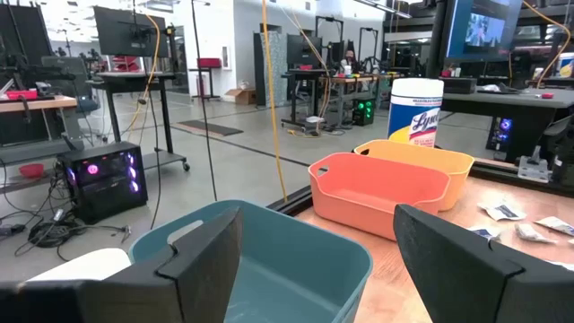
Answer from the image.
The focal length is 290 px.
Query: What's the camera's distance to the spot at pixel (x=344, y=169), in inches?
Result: 22.2 inches
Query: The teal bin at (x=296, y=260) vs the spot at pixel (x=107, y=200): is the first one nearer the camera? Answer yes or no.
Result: yes
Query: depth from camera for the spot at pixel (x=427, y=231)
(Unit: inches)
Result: 3.3 inches
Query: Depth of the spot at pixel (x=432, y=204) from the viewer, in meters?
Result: 0.408 meters
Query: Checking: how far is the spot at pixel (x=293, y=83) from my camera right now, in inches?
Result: 156.9 inches
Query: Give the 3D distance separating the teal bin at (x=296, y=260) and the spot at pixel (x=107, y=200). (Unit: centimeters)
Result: 191.6 centimeters
